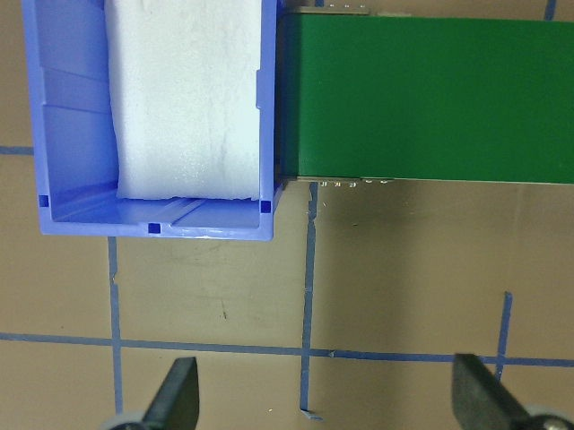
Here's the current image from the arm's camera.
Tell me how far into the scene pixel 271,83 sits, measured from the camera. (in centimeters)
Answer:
Roughly 32.7 cm
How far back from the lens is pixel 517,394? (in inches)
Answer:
Roughly 20.6 in
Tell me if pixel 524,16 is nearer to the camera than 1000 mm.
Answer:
Yes
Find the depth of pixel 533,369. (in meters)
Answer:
Roughly 0.517 m
